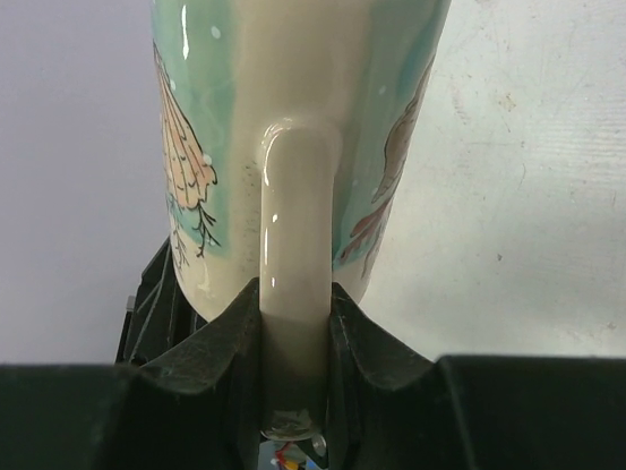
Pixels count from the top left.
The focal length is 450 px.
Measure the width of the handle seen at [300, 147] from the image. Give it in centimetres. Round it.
2 centimetres
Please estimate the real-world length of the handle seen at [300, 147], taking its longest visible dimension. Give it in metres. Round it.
0.08 metres
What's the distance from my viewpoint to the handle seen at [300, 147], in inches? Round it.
4 inches
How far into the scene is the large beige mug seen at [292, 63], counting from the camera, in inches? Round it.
4 inches
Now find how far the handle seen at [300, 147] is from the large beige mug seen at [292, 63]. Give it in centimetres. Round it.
2 centimetres
